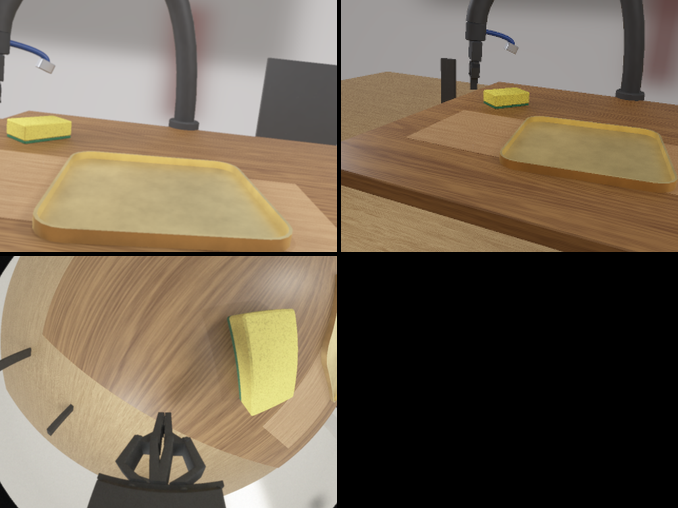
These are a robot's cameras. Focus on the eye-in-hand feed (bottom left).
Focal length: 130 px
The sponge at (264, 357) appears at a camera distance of 88 millimeters.
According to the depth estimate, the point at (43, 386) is 1356 millimeters from the camera.
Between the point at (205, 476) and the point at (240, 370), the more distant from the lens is the point at (205, 476).
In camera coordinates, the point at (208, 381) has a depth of 142 millimeters.
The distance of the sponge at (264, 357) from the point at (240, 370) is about 37 millimeters.
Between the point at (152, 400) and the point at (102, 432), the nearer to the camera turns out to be the point at (152, 400).
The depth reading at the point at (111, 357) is 136 millimeters.
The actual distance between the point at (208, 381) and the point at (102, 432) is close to 1925 millimeters.
